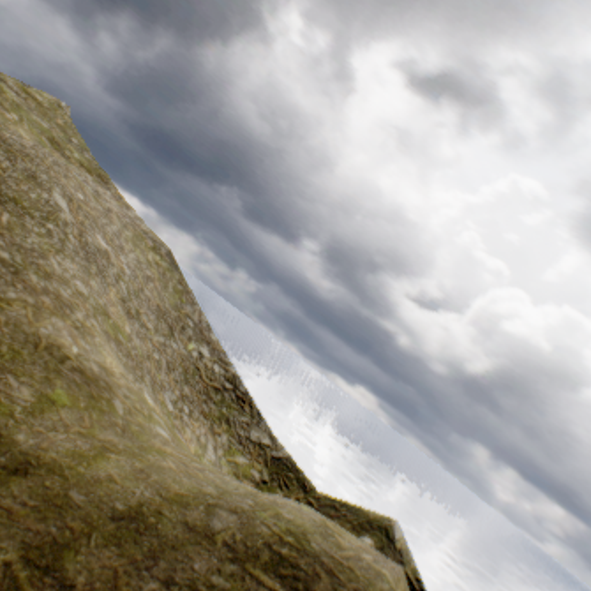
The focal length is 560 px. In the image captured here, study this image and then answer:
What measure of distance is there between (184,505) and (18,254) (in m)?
16.2

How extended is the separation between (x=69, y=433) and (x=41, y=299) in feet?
28.7

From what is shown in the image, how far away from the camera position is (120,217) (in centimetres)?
4845

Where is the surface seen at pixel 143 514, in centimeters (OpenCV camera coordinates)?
(-468, 636, 1816)

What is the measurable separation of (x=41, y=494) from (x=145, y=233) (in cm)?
3933

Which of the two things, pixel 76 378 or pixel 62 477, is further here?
pixel 76 378

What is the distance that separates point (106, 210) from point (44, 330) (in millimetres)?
23416

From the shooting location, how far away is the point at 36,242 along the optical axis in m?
30.6

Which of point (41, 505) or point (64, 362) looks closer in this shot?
point (41, 505)

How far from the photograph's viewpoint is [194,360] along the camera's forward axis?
46.0m

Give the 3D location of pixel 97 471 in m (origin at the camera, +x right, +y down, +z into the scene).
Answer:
(-6.45, 5.47, 19.00)

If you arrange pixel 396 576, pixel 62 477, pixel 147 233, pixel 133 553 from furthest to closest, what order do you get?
pixel 147 233 → pixel 396 576 → pixel 62 477 → pixel 133 553

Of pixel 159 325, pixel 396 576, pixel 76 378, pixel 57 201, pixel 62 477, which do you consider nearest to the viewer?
pixel 62 477

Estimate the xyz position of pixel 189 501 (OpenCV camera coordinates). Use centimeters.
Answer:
(-352, 637, 1940)

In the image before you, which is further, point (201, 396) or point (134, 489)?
point (201, 396)

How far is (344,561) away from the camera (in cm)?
1976

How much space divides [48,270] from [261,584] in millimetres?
19603

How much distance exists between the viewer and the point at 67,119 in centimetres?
6597

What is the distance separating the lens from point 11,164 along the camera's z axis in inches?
1340

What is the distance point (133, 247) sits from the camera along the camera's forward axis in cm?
4678

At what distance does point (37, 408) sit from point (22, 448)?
7.74 feet

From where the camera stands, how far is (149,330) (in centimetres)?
4127

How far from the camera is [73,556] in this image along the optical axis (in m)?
15.9
